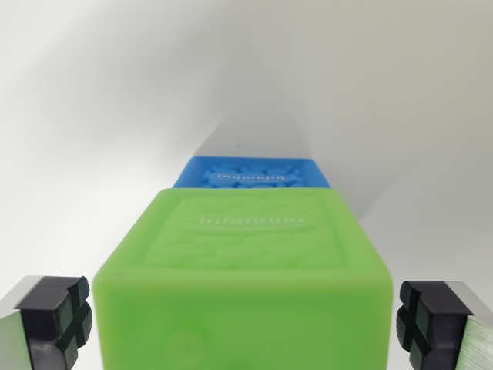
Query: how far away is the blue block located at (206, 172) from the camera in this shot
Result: Close to 150 millimetres.
